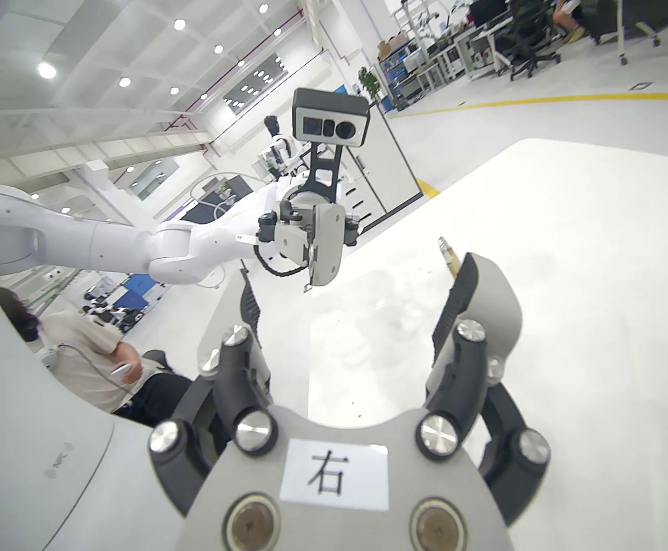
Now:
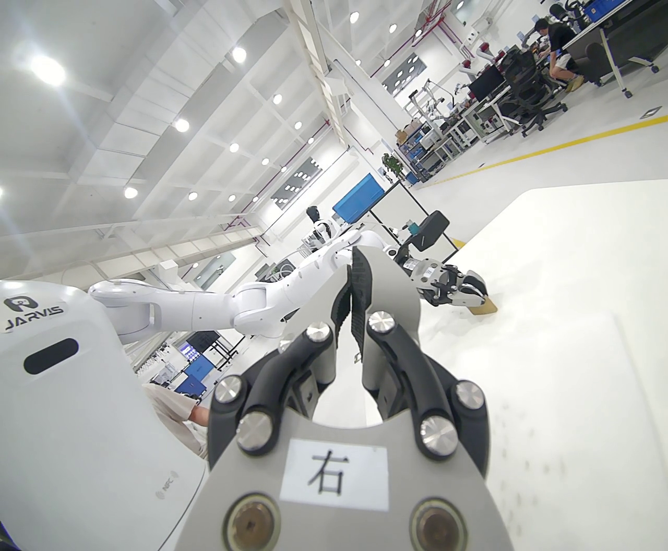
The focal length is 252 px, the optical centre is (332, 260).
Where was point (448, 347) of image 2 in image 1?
[410, 311]
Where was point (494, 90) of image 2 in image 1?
[494, 18]
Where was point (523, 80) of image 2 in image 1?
[526, 15]
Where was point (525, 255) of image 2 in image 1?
[514, 218]
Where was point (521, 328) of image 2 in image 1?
hidden
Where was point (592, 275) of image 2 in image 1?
[595, 259]
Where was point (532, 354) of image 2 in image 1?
hidden
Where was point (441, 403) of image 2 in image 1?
on the gripper
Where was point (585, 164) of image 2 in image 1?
[562, 124]
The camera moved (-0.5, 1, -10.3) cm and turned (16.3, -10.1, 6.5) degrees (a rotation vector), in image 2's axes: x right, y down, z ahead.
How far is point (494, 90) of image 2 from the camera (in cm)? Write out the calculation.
Same point in image 1: (494, 18)
Lens distortion: too large to triangulate
Estimated depth ≈ 354.8 cm
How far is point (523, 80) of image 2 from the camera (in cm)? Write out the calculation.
Same point in image 1: (526, 15)
Lens distortion: too large to triangulate
Estimated depth ≈ 303.1 cm
